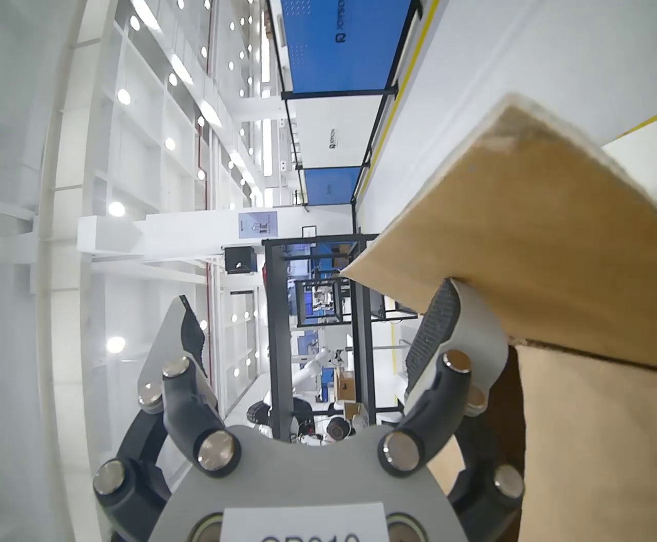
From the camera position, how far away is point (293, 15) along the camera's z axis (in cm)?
172.5

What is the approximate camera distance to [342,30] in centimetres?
185.2

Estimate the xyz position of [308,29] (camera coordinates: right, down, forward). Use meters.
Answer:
(-0.076, -1.905, 1.833)

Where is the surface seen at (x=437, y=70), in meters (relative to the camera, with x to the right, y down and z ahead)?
(0.832, -1.398, 1.620)

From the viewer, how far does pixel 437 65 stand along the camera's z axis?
63.11 inches

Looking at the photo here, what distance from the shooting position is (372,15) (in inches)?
68.43

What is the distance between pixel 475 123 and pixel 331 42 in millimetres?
1477

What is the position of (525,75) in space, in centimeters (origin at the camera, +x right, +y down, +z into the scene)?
(86.9, -81.4, 92.1)

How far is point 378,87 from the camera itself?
2407 millimetres

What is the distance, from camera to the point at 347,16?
1.74 meters

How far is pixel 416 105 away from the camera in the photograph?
2.02 metres

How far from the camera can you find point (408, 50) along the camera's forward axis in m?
2.06

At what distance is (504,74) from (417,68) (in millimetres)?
1155

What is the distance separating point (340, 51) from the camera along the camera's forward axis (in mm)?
2033
